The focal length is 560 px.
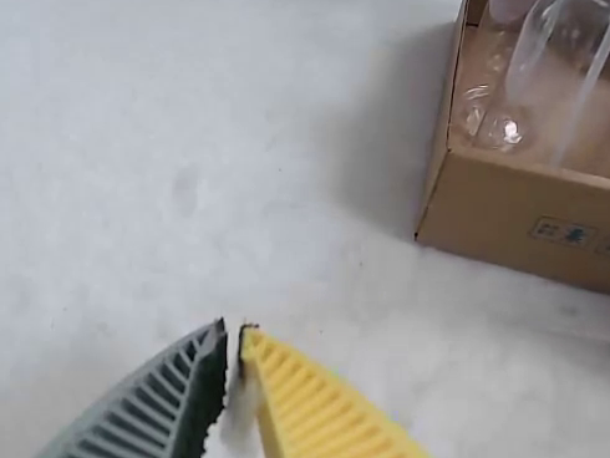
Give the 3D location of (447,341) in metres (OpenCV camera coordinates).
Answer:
(0.049, 0.039, 0.199)

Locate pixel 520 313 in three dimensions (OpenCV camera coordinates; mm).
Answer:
(77, 30, 206)

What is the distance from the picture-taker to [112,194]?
234mm

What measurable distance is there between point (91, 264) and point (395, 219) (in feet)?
0.399

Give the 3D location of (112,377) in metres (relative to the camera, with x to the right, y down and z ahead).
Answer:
(-0.066, 0.051, 0.190)

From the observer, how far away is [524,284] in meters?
0.213

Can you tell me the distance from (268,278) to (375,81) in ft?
0.395

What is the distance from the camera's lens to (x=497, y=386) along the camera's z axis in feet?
0.626

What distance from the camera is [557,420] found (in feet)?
0.607

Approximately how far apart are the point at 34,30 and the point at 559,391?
0.983 feet

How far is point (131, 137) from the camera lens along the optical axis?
25.3 centimetres

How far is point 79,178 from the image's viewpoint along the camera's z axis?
9.43 inches

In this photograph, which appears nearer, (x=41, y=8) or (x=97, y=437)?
(x=97, y=437)

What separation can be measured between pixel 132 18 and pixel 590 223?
0.247 metres

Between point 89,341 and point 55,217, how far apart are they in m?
0.060

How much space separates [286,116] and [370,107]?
3.9 cm

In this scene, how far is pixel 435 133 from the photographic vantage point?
0.247m

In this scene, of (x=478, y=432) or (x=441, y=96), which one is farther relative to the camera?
(x=441, y=96)

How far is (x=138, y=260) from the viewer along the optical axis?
0.216 meters

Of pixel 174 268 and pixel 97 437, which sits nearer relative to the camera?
pixel 97 437

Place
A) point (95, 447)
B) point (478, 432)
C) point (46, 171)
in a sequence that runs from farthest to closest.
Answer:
point (46, 171), point (478, 432), point (95, 447)

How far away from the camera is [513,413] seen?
0.609ft

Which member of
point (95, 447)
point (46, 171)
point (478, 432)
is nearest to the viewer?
point (95, 447)
